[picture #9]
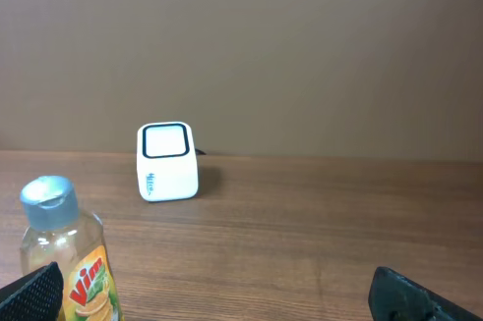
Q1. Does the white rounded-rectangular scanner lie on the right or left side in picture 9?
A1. Left.

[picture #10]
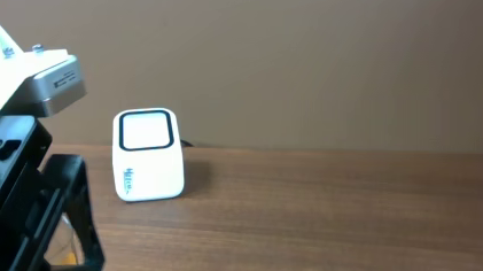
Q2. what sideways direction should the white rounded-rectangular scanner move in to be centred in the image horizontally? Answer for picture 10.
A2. Right.

